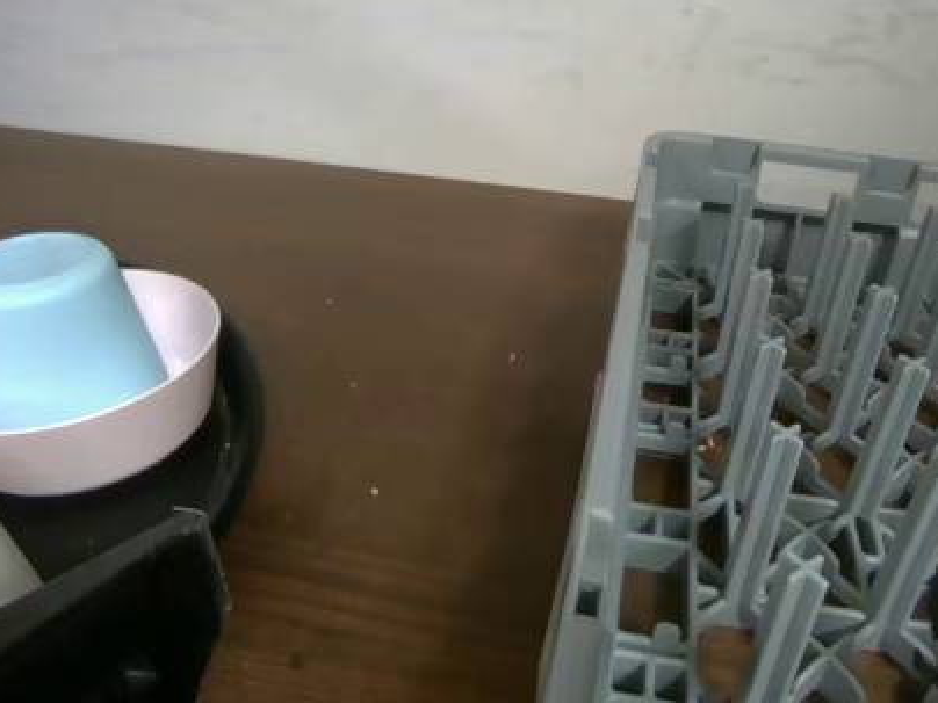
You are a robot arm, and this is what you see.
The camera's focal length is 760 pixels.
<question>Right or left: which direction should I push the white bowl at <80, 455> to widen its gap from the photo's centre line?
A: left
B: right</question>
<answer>A</answer>
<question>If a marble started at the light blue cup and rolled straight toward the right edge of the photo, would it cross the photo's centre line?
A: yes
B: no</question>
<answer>A</answer>
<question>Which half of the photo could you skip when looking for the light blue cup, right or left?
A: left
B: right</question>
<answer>B</answer>
